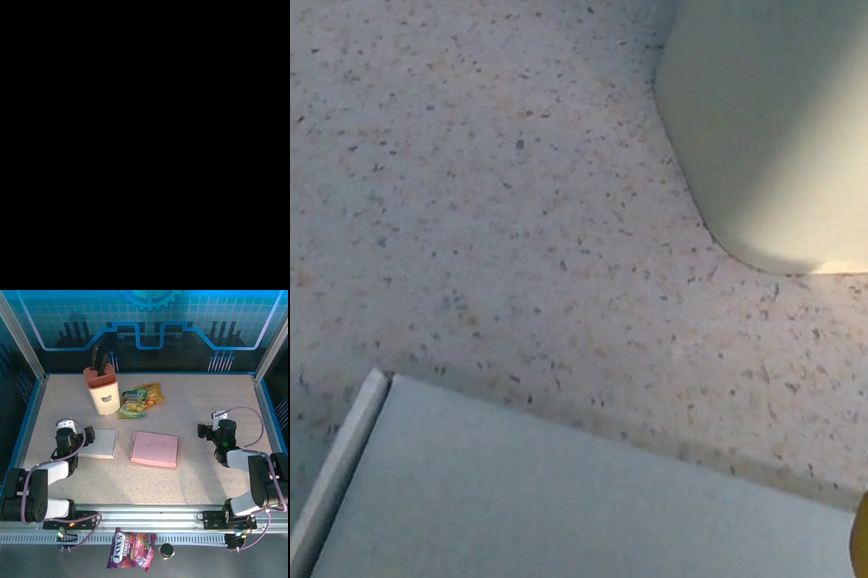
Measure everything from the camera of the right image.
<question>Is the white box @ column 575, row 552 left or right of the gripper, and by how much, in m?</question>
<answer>0.011 metres right</answer>
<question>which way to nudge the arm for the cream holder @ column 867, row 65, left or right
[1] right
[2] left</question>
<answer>1</answer>
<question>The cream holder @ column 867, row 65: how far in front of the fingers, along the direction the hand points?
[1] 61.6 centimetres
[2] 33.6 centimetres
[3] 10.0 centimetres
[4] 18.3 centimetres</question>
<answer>3</answer>
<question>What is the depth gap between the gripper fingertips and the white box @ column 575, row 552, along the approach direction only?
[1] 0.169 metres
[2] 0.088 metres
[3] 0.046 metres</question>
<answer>3</answer>
